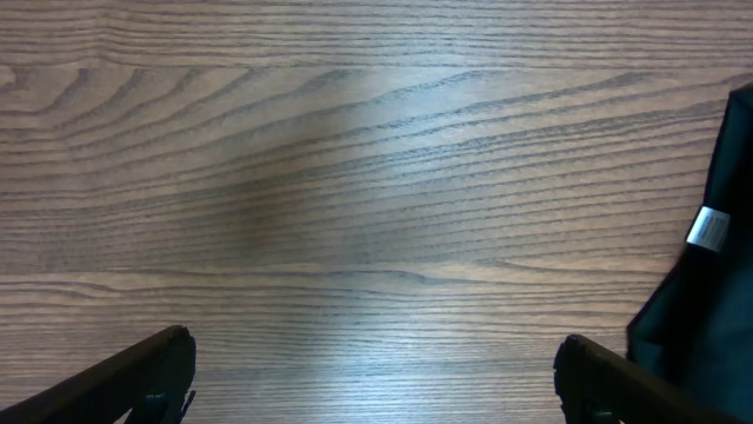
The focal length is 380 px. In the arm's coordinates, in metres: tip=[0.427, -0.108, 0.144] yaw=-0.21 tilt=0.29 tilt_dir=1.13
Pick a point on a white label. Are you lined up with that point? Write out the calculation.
White label: at (707, 236)
Spot straight below the gripper: (359, 225)
Error right in the image ≈ 0.235 m
Error up in the image ≈ -0.007 m
Image right, in the arm's axes = (cos(yaw), sin(yaw)) = (cos(-0.21), sin(-0.21)) = (0.978, -0.208)
Image up, in the arm's axes = (-sin(yaw), cos(yaw)) = (0.208, 0.978)
Move = error right × image right + error up × image up = 0.235 × (0.978, -0.208) + (-0.007) × (0.208, 0.978) = (0.228, -0.056) m
New position = tip + move = (0.427, -0.108) + (0.228, -0.056) = (0.655, -0.164) m
Length of the move = √(0.228² + (-0.056)²) = 0.235 m
Lined up (within 0.02 m)? 0.235 ≥ 0.02, so no
